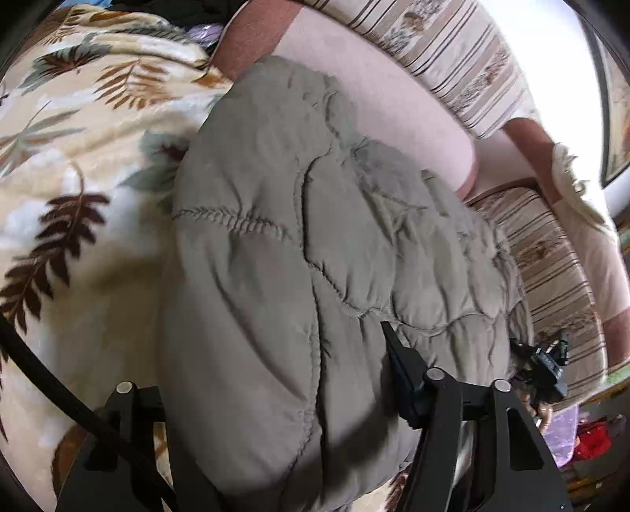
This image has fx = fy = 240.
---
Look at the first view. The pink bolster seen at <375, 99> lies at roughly 395 millimetres from the camera.
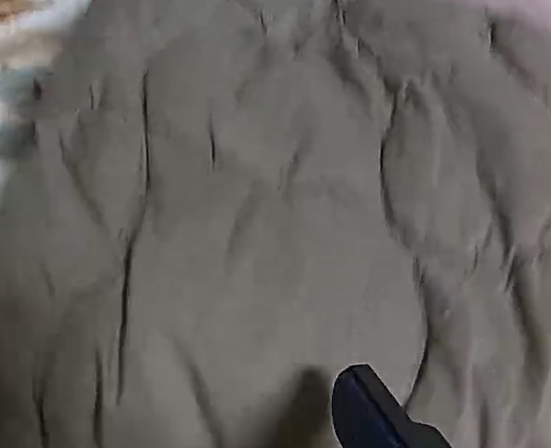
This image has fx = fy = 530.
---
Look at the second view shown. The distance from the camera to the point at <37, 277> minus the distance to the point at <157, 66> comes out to -48 millimetres.
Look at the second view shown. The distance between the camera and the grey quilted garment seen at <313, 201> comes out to 162 millimetres.
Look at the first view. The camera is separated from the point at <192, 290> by 71 millimetres.
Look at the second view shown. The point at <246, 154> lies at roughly 163 millimetres from the camera.
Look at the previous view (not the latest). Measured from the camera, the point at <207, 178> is 95 millimetres away.
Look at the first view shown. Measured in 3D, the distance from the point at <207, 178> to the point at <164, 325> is 64 millimetres.
